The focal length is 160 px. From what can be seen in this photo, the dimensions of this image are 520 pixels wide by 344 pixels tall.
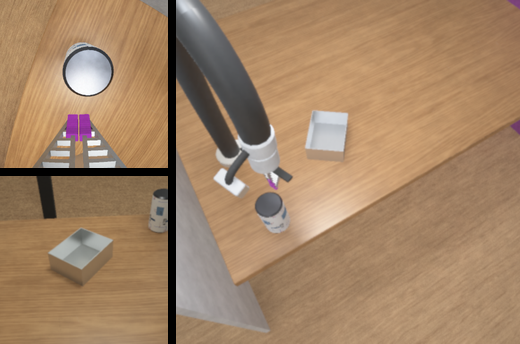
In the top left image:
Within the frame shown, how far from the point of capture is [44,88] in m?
0.33

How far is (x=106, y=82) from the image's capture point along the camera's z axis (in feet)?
0.68

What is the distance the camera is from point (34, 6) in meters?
1.01

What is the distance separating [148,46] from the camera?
12.59 inches

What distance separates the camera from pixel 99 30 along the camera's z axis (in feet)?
0.99

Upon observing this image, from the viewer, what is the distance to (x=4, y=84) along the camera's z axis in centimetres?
115.3

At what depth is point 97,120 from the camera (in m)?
0.36

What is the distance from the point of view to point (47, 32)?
296 millimetres
